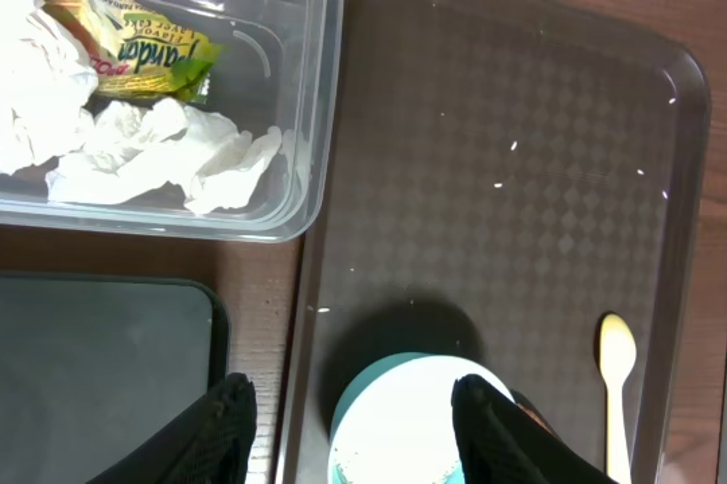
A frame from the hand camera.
To be level with the brown tray at <502, 229>, the gripper must still advance 8 in.
In the left-right direction, the pale yellow spoon at <615, 336> is displaced from the claw by 8 in right.
Relative to the end effector, the brown tray at <502, 229> falls on the right.
